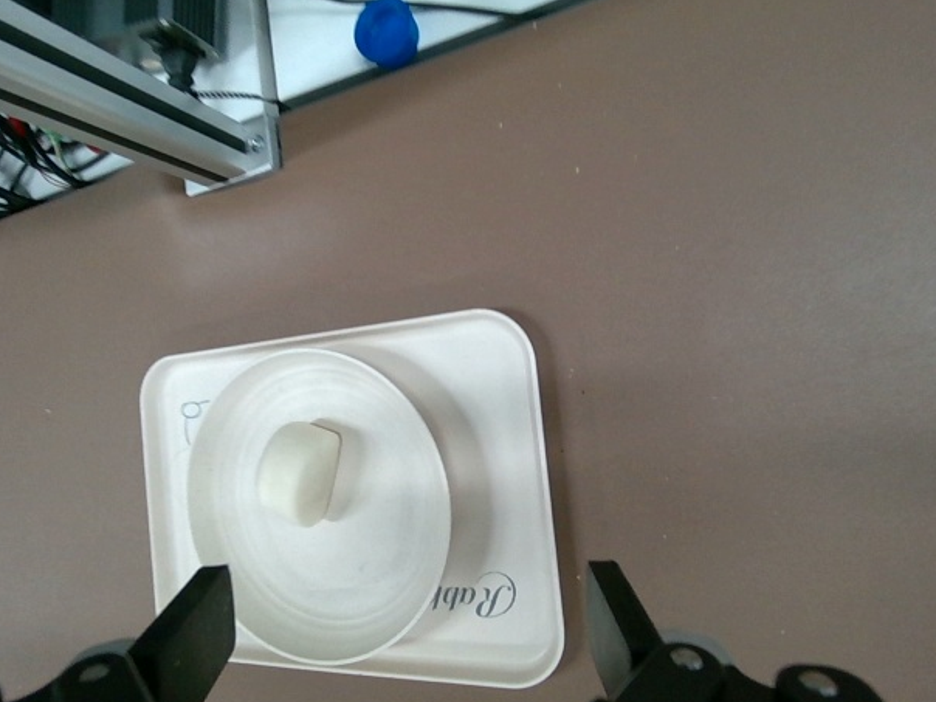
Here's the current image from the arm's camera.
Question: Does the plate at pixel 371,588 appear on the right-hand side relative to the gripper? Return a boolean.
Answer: False

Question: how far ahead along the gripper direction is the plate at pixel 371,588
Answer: ~21.3 centimeters.

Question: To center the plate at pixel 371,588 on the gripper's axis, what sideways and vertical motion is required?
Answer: 3.8 centimeters left, then 11.7 centimeters down.

